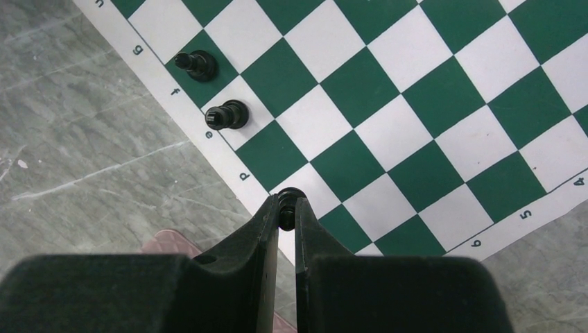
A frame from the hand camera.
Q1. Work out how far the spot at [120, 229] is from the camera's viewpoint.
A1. 23.5 cm

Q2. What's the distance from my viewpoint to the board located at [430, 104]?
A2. 19.1 cm

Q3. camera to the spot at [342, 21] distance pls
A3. 18.5 cm

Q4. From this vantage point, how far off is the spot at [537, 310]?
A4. 21.8 cm

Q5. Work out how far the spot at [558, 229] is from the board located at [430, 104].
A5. 12.5 cm

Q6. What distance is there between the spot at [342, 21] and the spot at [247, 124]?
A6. 8.9 cm

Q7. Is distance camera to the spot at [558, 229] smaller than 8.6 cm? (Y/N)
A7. N

